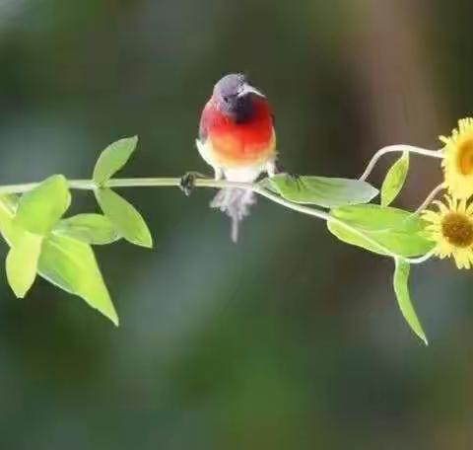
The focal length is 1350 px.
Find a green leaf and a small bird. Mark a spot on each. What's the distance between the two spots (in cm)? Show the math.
Green leaf: at (322, 189), depth ≈ 61.9 cm
Small bird: at (237, 143), depth ≈ 66.3 cm
Offset across the image ≈ 4.6 cm
Depth offset = 66.3 - 61.9 = 4.4 cm
Distance = √(offset across the image² + depth offset²) = √(4.6² + 4.4²) = 6.4 cm
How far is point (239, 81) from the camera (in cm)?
65.6
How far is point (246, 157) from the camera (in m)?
0.663
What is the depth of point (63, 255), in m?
0.615
